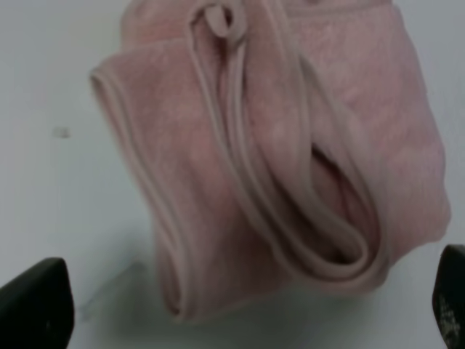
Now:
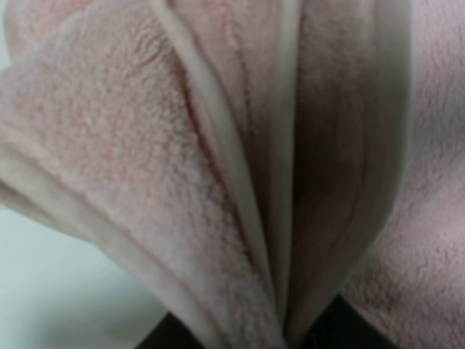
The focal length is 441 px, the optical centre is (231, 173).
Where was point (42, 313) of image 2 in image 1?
[88, 199]
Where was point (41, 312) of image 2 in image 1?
[87, 198]
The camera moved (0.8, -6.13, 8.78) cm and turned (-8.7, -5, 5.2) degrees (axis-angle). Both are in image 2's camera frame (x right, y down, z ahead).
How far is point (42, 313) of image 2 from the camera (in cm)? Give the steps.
In image 1: (88, 199)
Lens distortion: small
Corrected for the turn = (88, 199) rotated by (8.7, 5, -5.2) degrees = (129, 143)
Shift in y = 143 − 313 = -170 px
Pixels from centre = 143 − 173 = -30 px
Depth = (focal length × move down − pixels from centre × move ahead) / shift = (441 × (-6.13) − (-30) × 8.78) / (-170) = (-2703.33 − (-263.4)) / (-170) = -2439.93 / (-170) = 14.4 cm
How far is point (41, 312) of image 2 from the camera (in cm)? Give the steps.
In image 1: (87, 198)
Lens distortion: small
Corrected for the turn = (87, 198) rotated by (8.7, 5, -5.2) degrees = (128, 142)
Shift in y = 142 − 312 = -170 px
Pixels from centre = 142 − 173 = -31 px
Depth = (focal length × move down − pixels from centre × move ahead) / shift = (441 × (-6.13) − (-31) × 8.78) / (-170) = (-2703.33 − (-272.18)) / (-170) = -2431.15 / (-170) = 14.3 cm
